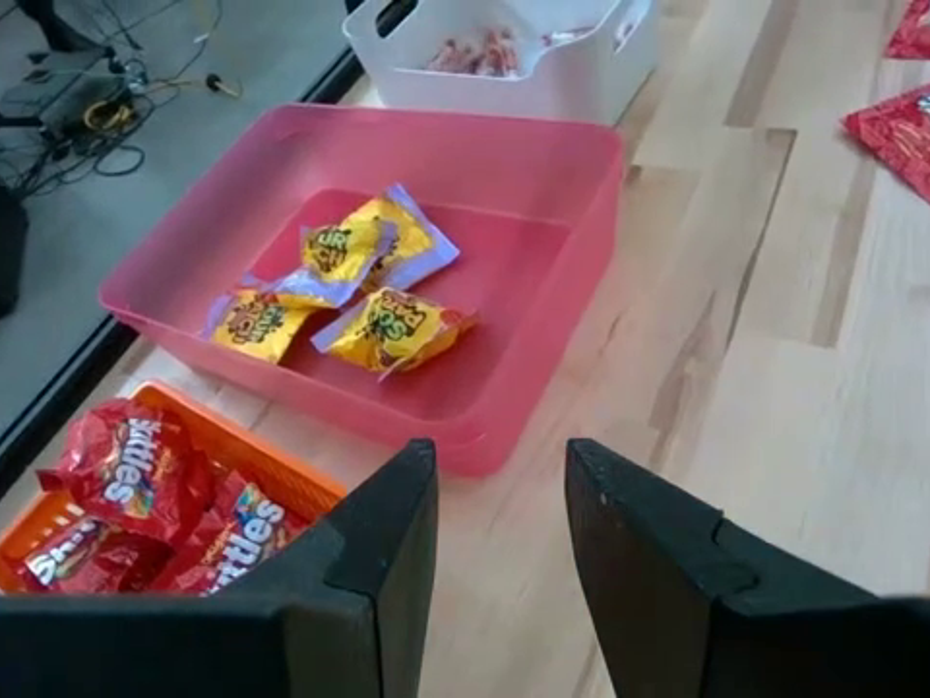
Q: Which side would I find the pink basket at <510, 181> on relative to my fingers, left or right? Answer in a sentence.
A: With respect to the fingers, the pink basket at <510, 181> is located on the right.
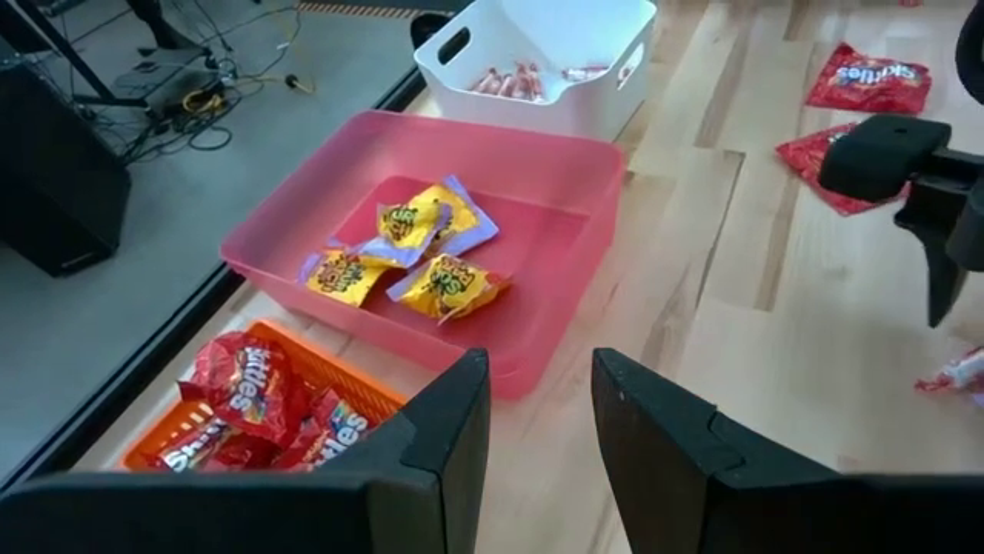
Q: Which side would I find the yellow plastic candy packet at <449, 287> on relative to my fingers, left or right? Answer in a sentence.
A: With respect to the fingers, the yellow plastic candy packet at <449, 287> is located on the left.
